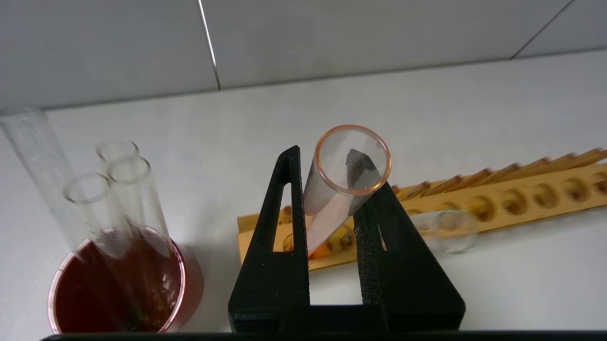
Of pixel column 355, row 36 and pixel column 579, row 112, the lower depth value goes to pixel column 355, row 36.
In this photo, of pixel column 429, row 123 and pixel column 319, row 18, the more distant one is pixel column 429, row 123.
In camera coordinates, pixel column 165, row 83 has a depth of 13.5 inches.
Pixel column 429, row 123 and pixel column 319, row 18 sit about 7.3 inches from each other.
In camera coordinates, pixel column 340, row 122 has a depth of 14.5 inches.
